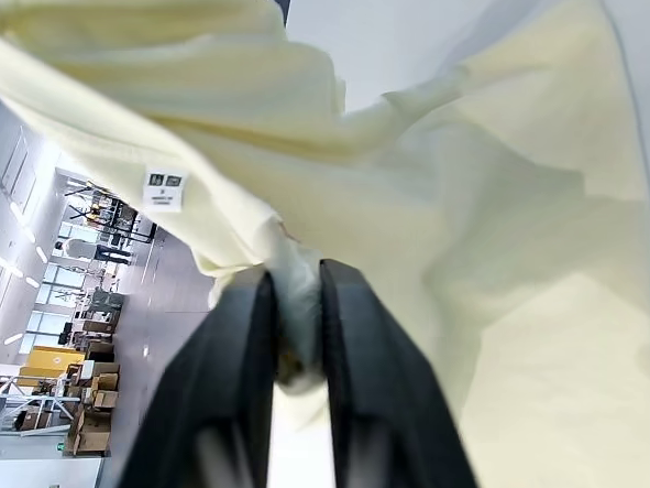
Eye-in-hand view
1. What's the depth of the spot at pixel (x=335, y=295) in this frame?
Options: 33 millimeters | 23 millimeters | 48 millimeters | 70 millimeters
70 millimeters
2. The spot at pixel (x=595, y=462) — depth?
Options: 262 millimeters | 966 millimeters | 137 millimeters | 503 millimeters
137 millimeters
3. Relative to the camera, is the spot at pixel (x=626, y=301) nearer than the spot at pixel (x=553, y=310)?
Options: Yes | No
Yes
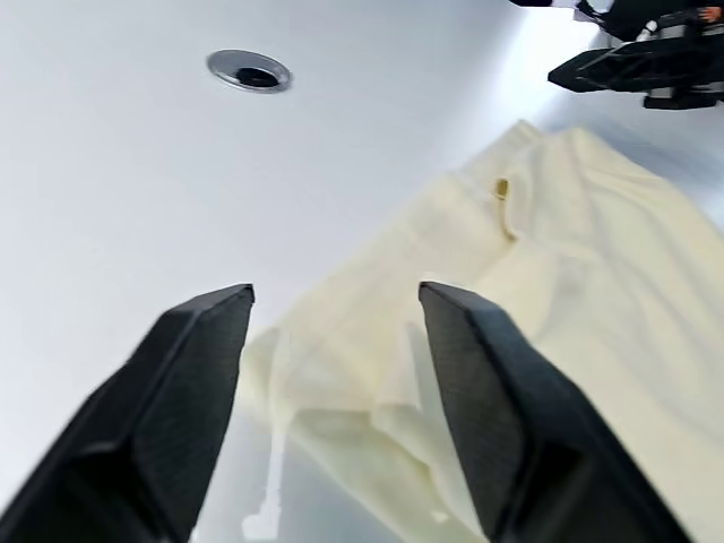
4. What's the depth of the spot at pixel (x=255, y=425) in this frame?
Options: 161 millimeters | 114 millimeters
114 millimeters
5. The spot at pixel (x=653, y=497) — depth?
Options: 50 millimeters | 30 millimeters
50 millimeters
6. Relative to the camera, is the spot at pixel (x=234, y=65) nearer than the spot at pixel (x=18, y=361)?
Options: Yes | No
No
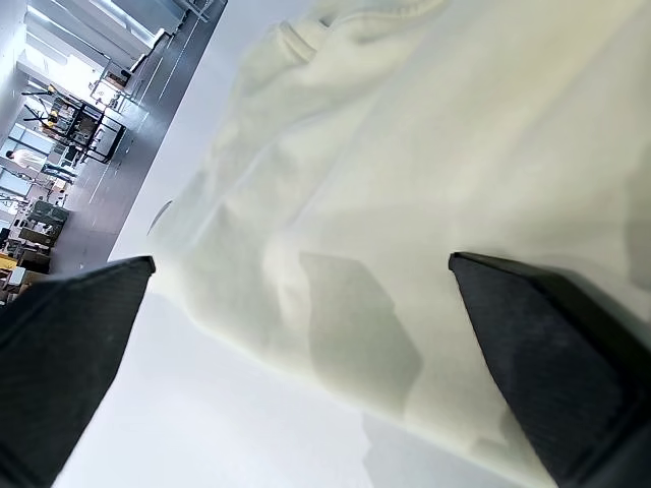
7. What's the depth of the spot at pixel (x=472, y=423) in this frame?
Options: 79 millimeters | 46 millimeters
79 millimeters
8. The spot at pixel (x=474, y=466) — depth?
Options: 47 millimeters | 75 millimeters
75 millimeters
9. Relative to the camera, is the spot at pixel (x=392, y=42) nearer than the spot at pixel (x=478, y=440)?
Options: No | Yes
No
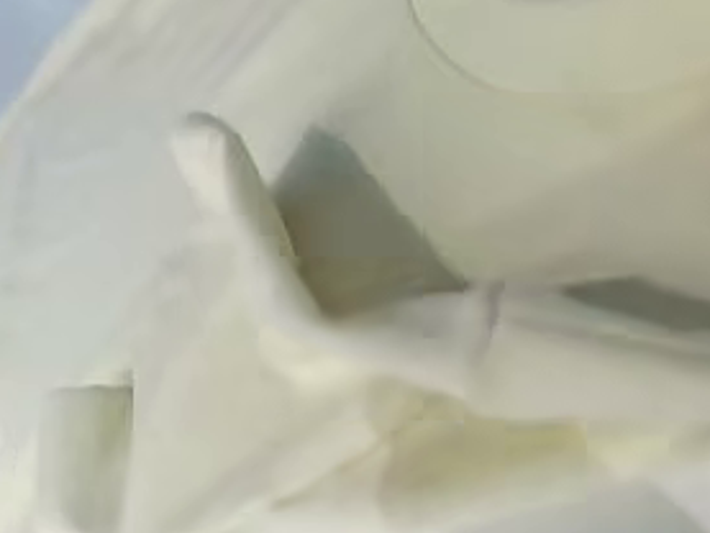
10. What's the depth of the spot at pixel (x=677, y=295) in this frame?
Options: 89 millimeters | 24 millimeters | 46 millimeters
89 millimeters
11. The spot at pixel (x=416, y=447) — depth?
Options: 521 millimeters | 238 millimeters | 109 millimeters
109 millimeters
12. Relative to the camera, is the spot at pixel (x=60, y=88) nearer than the spot at pixel (x=429, y=70)?
Options: Yes | No
No
